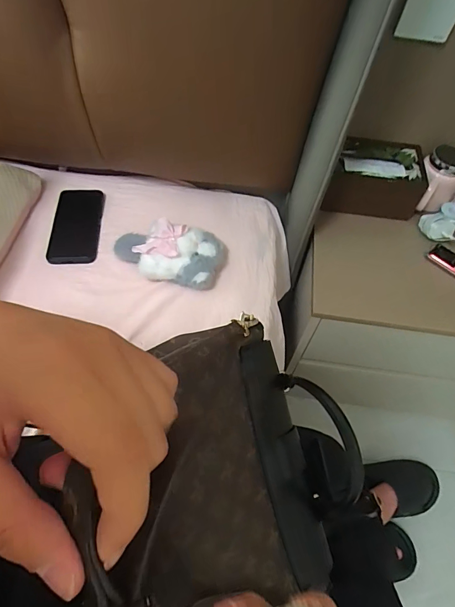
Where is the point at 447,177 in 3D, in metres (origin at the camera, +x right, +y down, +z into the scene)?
(0.444, -0.254, 0.760)

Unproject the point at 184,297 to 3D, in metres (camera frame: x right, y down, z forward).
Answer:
(-0.067, -0.010, 0.587)

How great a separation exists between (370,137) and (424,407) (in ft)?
2.186

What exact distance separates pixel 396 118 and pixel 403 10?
0.634 ft

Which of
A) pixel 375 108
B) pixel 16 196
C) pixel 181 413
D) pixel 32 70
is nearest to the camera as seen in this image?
pixel 181 413

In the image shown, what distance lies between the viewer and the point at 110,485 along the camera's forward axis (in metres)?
0.124

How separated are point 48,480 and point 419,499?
0.974 m

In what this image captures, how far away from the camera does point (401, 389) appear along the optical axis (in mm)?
917

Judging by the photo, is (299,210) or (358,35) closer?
(358,35)

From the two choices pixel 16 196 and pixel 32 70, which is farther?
pixel 16 196

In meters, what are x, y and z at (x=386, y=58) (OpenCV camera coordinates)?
(0.275, -0.423, 0.650)

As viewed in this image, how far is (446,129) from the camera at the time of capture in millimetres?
761

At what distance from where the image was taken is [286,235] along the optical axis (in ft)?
2.479

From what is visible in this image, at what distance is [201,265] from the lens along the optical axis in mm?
588

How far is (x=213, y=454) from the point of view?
32.1cm

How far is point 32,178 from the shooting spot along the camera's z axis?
689mm

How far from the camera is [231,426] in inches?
13.60

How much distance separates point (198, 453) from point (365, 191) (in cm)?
64.6

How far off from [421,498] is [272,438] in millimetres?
711

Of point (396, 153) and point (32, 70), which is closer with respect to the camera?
point (32, 70)

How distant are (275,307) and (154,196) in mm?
314

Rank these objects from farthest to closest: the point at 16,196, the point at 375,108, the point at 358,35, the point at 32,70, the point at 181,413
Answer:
the point at 375,108, the point at 16,196, the point at 32,70, the point at 358,35, the point at 181,413

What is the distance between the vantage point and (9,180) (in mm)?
641
